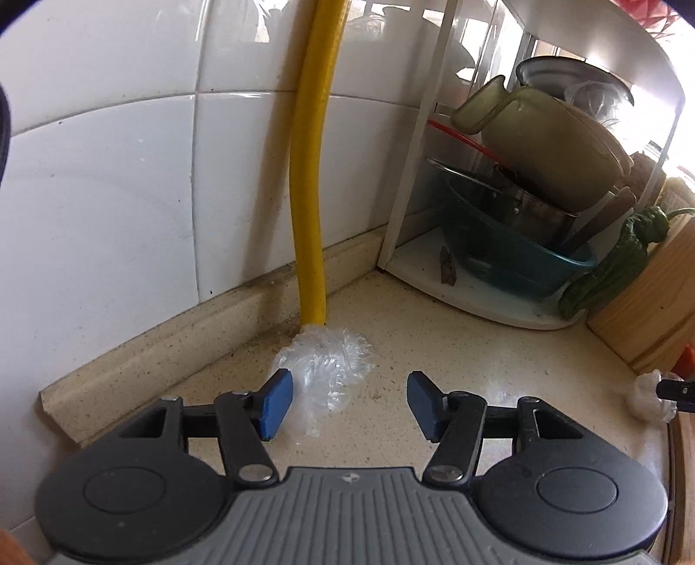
Give the depth of the white corner rack near (478, 300) relative to the camera. -> I'd say 314 millimetres.
Where along the depth axis is the yellow hose near (311, 174), counting from the camera? -> I'd estimate 177 millimetres.
What's the z-distance of the surface at (103, 179) from the camera? -> Approximately 103 millimetres.
Find the distance between the countertop near (435, 348) and the surface at (423, 322). -> That's roughly 31 millimetres.
How much distance separates the camera from the countertop near (435, 348)? -> It's 268 millimetres away.
Is the olive jug near (543, 135) in front of the teal basin near (500, 257), as seen from the camera? -> yes
Give me the depth of the surface at (216, 221). -> Estimated at 171 millimetres.
I'd like the distance from the camera to the surface at (238, 171). -> Depth: 162 millimetres.
